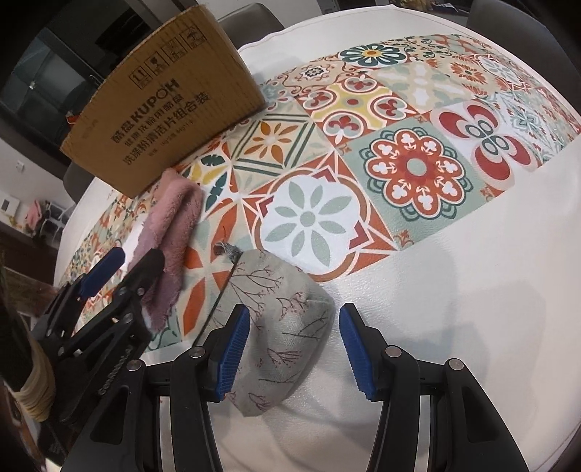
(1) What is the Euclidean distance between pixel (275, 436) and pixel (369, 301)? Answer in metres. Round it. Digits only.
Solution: 0.11
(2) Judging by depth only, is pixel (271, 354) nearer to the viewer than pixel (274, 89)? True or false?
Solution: true
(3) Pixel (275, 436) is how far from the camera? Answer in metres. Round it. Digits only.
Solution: 0.12
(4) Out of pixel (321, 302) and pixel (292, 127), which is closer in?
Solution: pixel (321, 302)
